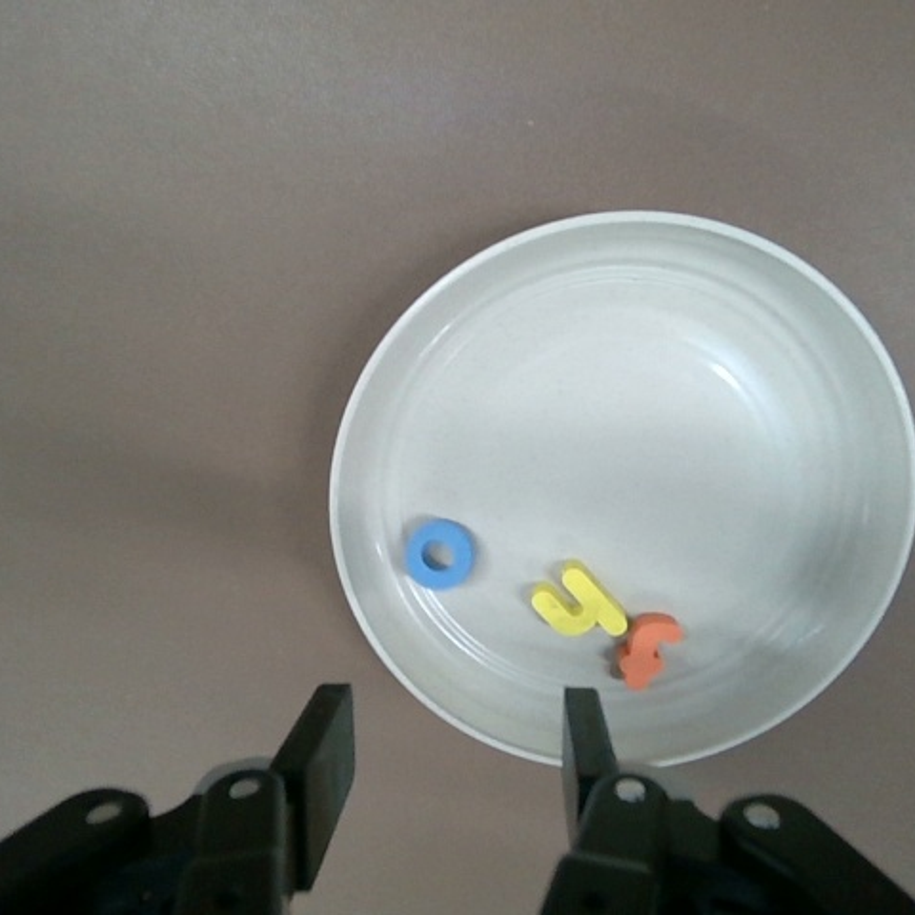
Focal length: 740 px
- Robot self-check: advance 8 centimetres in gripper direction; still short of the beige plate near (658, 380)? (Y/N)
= Y
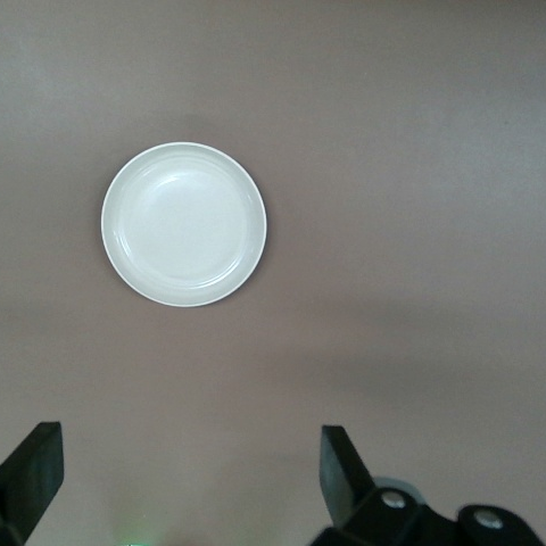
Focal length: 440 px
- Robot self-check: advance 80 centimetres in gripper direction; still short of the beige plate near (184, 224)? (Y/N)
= N
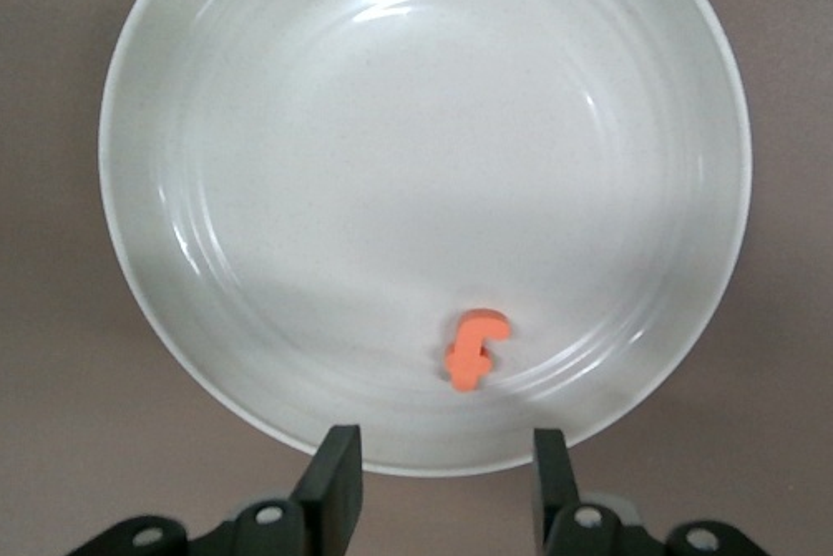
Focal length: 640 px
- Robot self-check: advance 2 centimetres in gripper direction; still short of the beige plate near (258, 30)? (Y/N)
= Y
